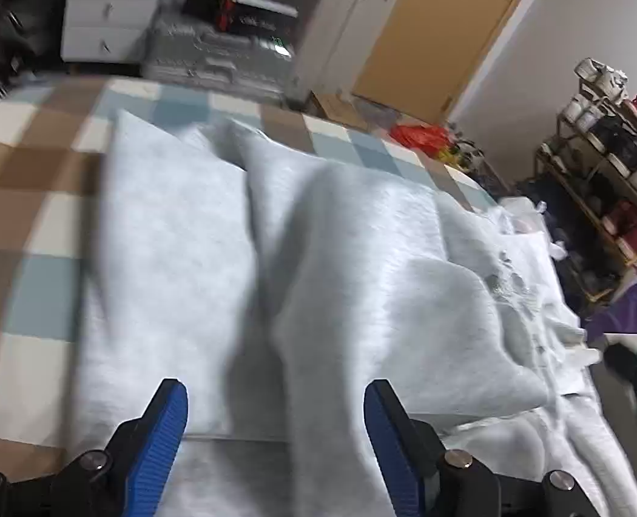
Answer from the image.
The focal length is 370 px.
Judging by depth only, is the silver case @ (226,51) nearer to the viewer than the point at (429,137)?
Yes
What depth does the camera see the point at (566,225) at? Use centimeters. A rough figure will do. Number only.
127
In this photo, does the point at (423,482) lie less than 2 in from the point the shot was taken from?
No
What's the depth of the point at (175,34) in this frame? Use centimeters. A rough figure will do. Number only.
92
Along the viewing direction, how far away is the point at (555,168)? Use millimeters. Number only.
1297
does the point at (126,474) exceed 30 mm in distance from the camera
Yes
